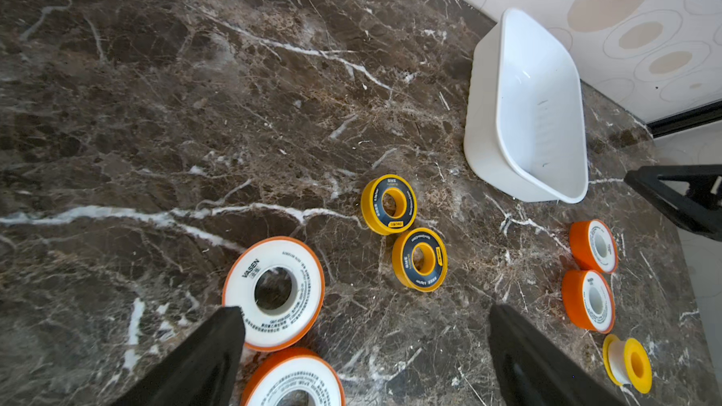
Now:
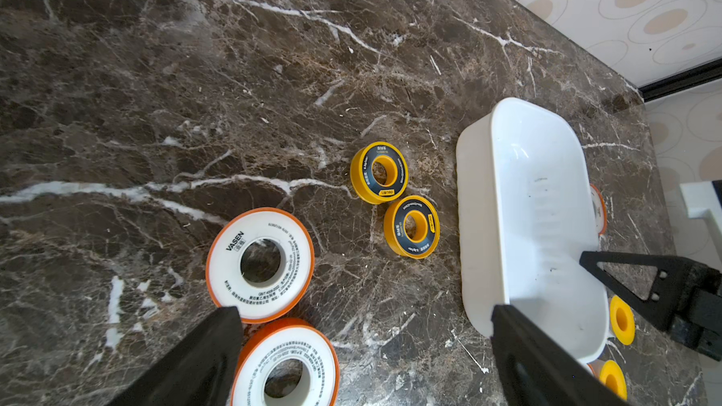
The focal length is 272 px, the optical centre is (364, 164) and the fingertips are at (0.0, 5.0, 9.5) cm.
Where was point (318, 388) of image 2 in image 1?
out of view
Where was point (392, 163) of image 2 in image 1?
[402, 195]
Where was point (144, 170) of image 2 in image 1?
[171, 197]
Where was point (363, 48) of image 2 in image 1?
[376, 85]
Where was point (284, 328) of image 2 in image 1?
[293, 357]
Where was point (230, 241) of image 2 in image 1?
[246, 268]
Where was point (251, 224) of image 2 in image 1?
[266, 252]
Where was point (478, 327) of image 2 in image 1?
[486, 364]
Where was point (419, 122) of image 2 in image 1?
[428, 155]
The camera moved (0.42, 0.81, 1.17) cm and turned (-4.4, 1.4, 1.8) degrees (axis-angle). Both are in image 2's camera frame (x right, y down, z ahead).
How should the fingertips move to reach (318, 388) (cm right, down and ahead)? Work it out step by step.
Same point in image 1: out of view, so can't triangulate
Estimated depth ~ 19.4 cm
Right of the camera ~ -3.3 cm
Down from the camera ~ 15.0 cm
Offset = (right, down, depth) - fingertips = (-3.3, 15.0, 19.4) - (0.0, 5.0, 9.5) = (-3.3, 10.0, 9.9) cm
Between the fingers? no
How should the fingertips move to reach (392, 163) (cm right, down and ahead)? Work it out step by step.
Same point in image 1: (402, 195)
Lens distortion: small, but non-square pixels can throw off triangulation
Estimated depth ~ 26.6 cm
Right of the camera = (x - centre x) * depth / focal length = (392 - 364) * 26.6 / 272 = 2.7 cm
Down from the camera = (y - centre y) * depth / focal length = (163 - 164) * 26.6 / 272 = -0.1 cm
Offset = (right, down, depth) - fingertips = (2.7, -0.1, 26.6) - (0.0, 5.0, 9.5) = (2.7, -5.1, 17.1) cm
Between the fingers? no
